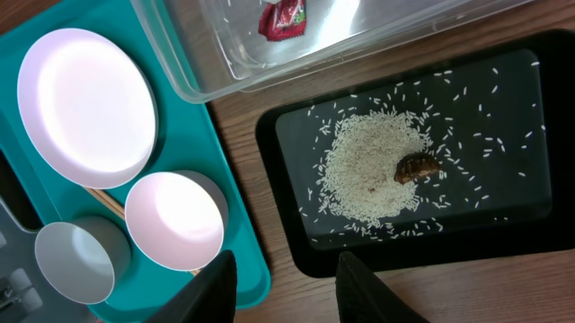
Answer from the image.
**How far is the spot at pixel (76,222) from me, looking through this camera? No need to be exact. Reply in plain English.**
Roughly 377 mm from the viewpoint.

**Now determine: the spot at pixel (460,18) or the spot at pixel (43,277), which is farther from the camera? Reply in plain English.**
The spot at pixel (43,277) lies farther out.

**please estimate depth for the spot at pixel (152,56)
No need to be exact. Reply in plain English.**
I'd estimate 325 mm.

